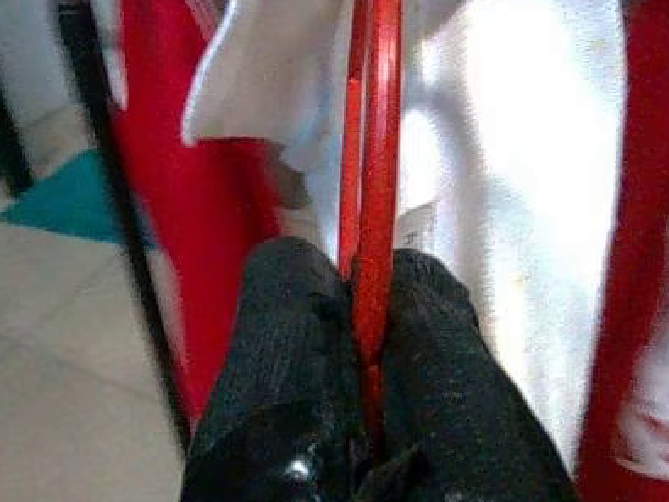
Depth estimate for the white shirt @ (x=512, y=129), please.
a. 12.3 cm b. 5.9 cm
a

Work out which of point (x=373, y=194) and point (x=497, y=239) is closer to the camera.
a. point (x=373, y=194) b. point (x=497, y=239)
a

How far into the scene is point (x=517, y=60), counting from the camera?
a. 11.9 cm b. 8.3 cm
a

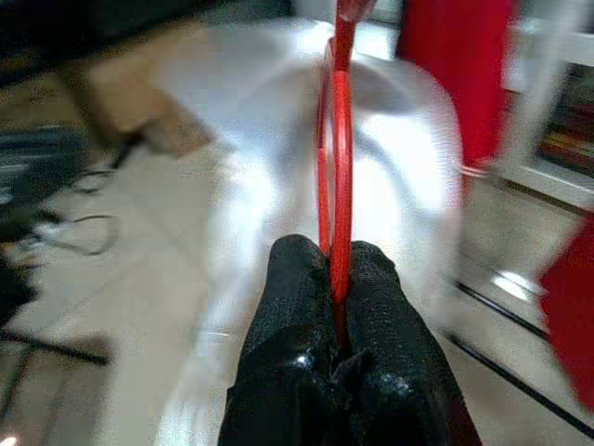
Depth estimate for point (x=556, y=38), please.
a. 58.4 cm b. 130.7 cm c. 87.3 cm
c

Work out which of point (x=343, y=249) and point (x=587, y=117) is closer to the camera.
a. point (x=343, y=249) b. point (x=587, y=117)
a

How far into the scene is point (x=548, y=63), counting from the camera?
a. 50.9 cm b. 89.9 cm
b

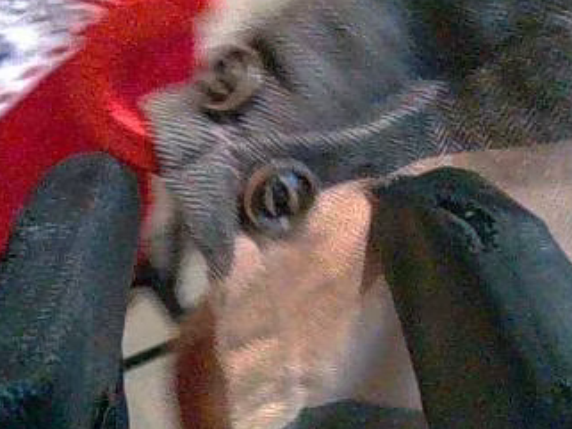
Depth estimate for point (x=547, y=89), please.
a. 7.4 cm b. 15.9 cm c. 23.3 cm d. 10.8 cm
d

Work out which of point (x=498, y=330) and the collar @ (x=373, y=102) is closer to the camera.
a. point (x=498, y=330) b. the collar @ (x=373, y=102)
a

How far into the scene is point (x=382, y=408), counting from the camera?
a. 11.7 cm b. 5.7 cm
a

